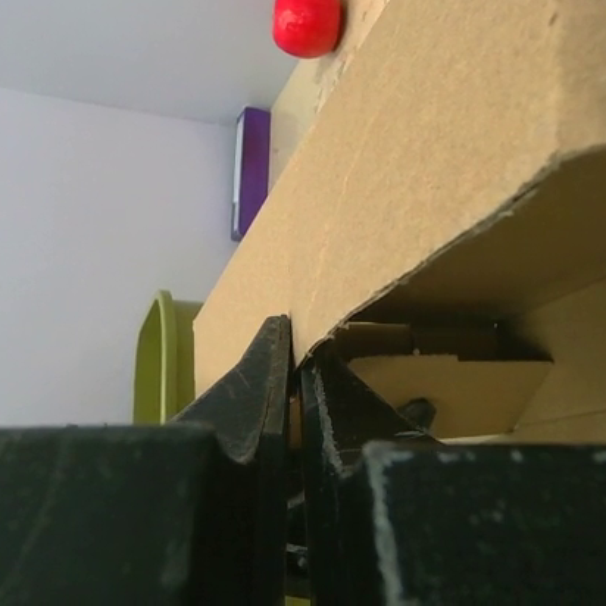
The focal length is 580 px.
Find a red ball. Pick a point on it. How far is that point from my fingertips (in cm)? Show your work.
Where the fingertips would meet: pixel (296, 331), depth ≈ 14.9 cm
Red ball: pixel (308, 11), depth ≈ 57.7 cm
Forward = object depth - fingertip depth = 57.7 - 14.9 = 42.8 cm
Right of the fingertips ≈ 0.8 cm
Down from the fingertips ≈ -26.9 cm
Distance = √(forward² + right² + down²) = √(42.8² + 0.8² + (-26.9)²) = 50.6 cm
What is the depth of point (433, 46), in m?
0.107
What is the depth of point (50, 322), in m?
0.734
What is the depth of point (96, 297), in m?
0.762
